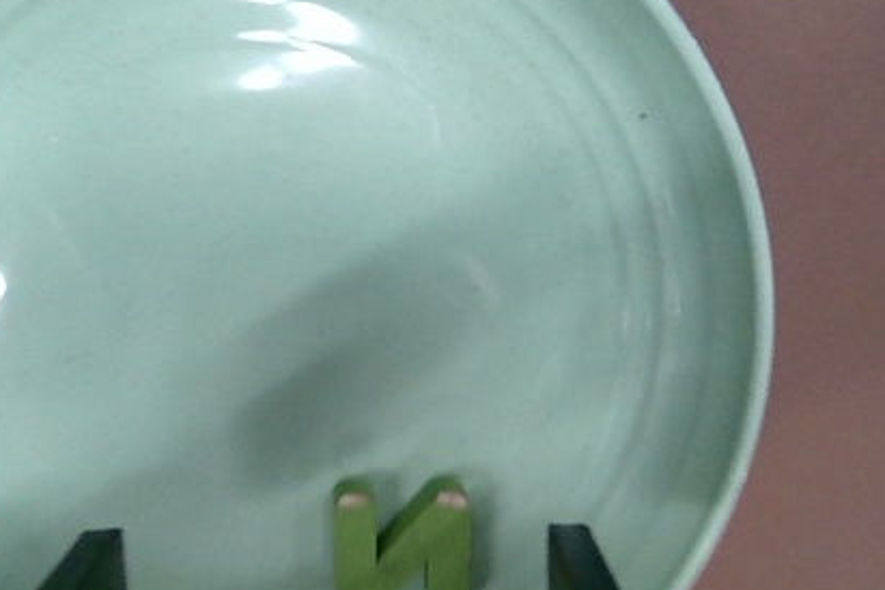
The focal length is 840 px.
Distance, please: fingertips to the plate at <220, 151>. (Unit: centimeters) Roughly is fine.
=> About 8 centimeters.
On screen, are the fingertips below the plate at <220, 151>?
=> Yes.
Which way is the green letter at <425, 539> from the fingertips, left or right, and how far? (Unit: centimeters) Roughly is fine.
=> About 2 centimeters to the right.
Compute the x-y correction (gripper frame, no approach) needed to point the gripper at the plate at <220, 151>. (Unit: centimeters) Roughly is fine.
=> Move the gripper 2 centimeters to the left and 8 centimeters up.
